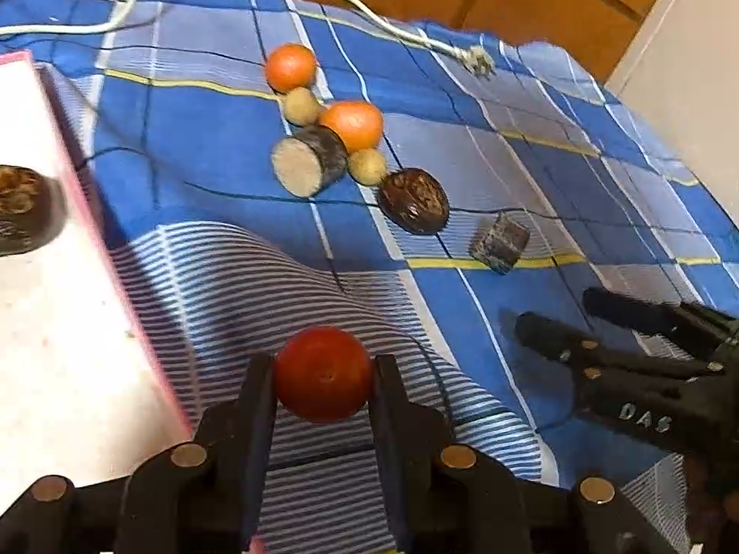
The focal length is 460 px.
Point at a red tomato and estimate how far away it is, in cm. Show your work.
Location: (321, 371)
Edges: (323, 326), (323, 420)
Span in the image = 420 - 326 = 94 px
True span: about 2.5 cm
Distance from the camera = focal length * true span / span in the image = 460 * 2.5 / 94 = 12.2 cm
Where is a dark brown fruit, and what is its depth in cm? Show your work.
Location: (413, 197)
Edges: (389, 175), (442, 228)
Span in the image = sqrt((442 - 389)^2 + (228 - 175)^2) = 75 px
True span: about 4.4 cm
Distance from the camera = focal length * true span / span in the image = 460 * 4.4 / 75 = 27.0 cm
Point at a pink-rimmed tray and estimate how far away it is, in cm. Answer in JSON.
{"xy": [78, 378], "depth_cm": 15.1}
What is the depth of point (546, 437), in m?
0.195
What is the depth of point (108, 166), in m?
0.204
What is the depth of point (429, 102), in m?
0.393
